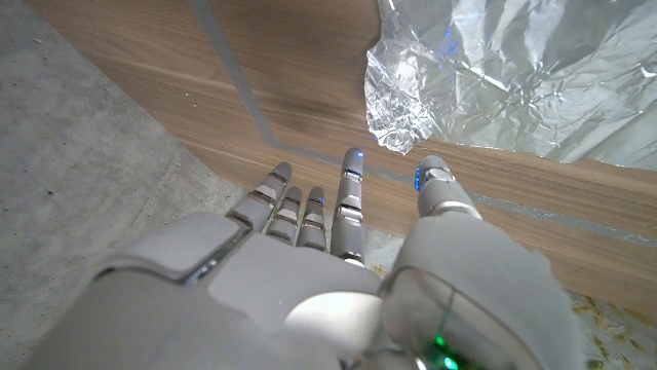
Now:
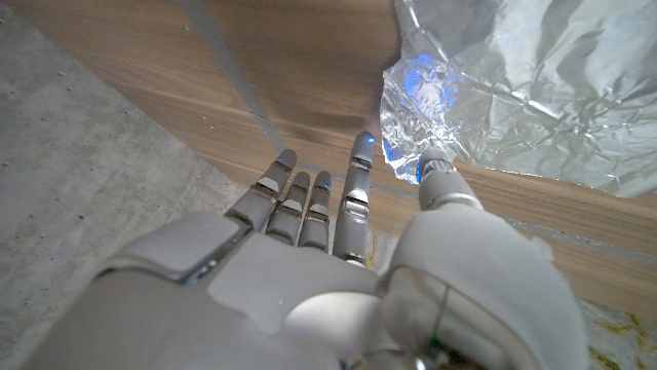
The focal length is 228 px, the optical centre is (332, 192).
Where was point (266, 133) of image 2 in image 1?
[248, 109]
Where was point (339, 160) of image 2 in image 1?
[319, 138]
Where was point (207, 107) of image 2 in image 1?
[190, 81]
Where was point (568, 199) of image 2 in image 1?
[521, 166]
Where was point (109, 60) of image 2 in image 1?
[89, 27]
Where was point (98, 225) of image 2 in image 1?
[68, 203]
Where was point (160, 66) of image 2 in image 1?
[143, 33]
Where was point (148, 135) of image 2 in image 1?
[127, 115]
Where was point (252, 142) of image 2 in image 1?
[234, 121]
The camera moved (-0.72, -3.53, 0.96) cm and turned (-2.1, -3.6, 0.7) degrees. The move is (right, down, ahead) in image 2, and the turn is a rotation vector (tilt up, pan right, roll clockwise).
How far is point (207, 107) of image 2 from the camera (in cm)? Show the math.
Match in image 1: (190, 81)
Lens distortion: small, but non-square pixels can throw off triangulation
Depth ≈ 24.4 cm
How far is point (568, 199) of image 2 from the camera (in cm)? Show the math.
Match in image 1: (521, 166)
Lens distortion: small
Without the rotation = (521, 166) rotated by (2.1, 3.6, -0.7) degrees = (547, 153)
Shift in y = 153 − 199 = -46 px
Pixels from centre = 153 − 192 = -39 px
Depth = (focal length × move down − pixels from centre × move ahead) / shift = (228 × (-3.53) − (-39) × 0.96) / (-46) = (-804.84 − (-37.44)) / (-46) = -767.4 / (-46) = 16.7 cm
